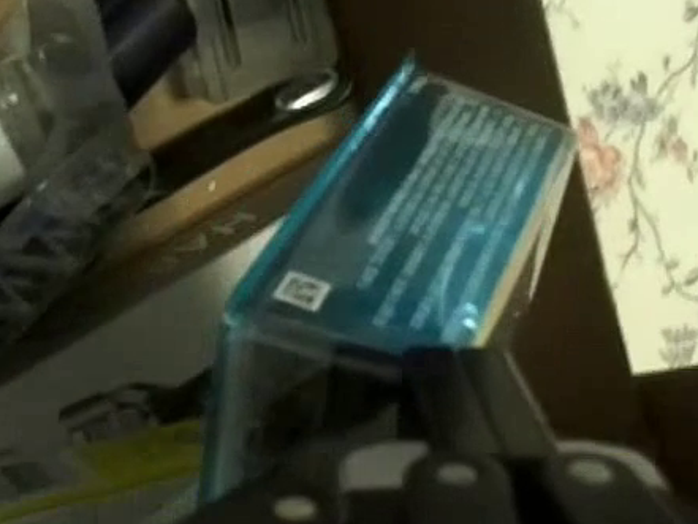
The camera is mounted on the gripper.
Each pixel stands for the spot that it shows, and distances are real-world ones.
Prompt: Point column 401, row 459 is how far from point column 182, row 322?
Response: 18.3 centimeters.

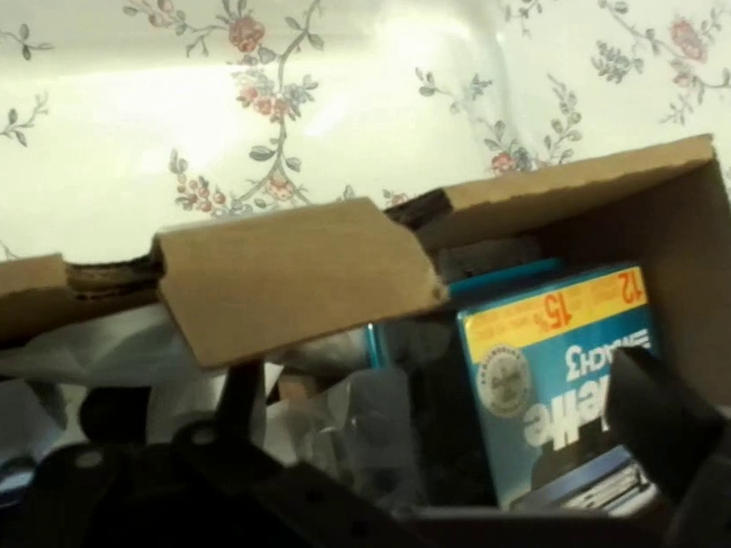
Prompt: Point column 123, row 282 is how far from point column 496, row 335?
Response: 10.5 centimeters.

